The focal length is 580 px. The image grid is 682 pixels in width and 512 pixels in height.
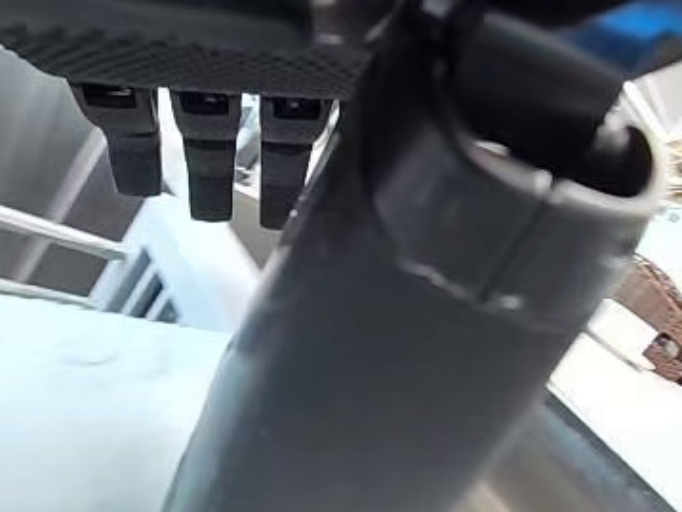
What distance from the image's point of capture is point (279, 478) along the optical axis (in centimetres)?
8.1

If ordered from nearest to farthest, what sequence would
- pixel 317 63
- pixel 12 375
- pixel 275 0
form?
1. pixel 275 0
2. pixel 317 63
3. pixel 12 375

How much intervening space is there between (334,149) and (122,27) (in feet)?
0.087

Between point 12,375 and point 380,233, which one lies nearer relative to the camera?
point 380,233

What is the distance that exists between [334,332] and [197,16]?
0.038 meters

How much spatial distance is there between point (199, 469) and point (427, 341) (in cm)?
4.5

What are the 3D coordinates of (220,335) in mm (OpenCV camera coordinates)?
(-35, 23, 166)

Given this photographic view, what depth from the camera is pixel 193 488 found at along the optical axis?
0.089 metres

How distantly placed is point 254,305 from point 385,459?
27 millimetres

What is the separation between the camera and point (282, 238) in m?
0.075

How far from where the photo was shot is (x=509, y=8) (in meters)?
0.055

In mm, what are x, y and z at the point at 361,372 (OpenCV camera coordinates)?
(2, 14, 70)

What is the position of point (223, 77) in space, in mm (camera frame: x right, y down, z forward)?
(-18, -27, 85)

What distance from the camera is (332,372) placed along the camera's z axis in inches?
2.80

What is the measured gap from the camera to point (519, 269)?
0.202 ft

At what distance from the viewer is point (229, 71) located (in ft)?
0.272

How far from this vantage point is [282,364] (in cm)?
7.3

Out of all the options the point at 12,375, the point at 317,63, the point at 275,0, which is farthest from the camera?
the point at 12,375

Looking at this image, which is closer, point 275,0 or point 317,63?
point 275,0

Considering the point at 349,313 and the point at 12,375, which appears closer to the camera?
the point at 349,313

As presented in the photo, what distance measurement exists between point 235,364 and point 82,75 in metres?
0.050

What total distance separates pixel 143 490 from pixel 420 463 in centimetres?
8.7

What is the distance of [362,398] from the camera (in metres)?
0.072
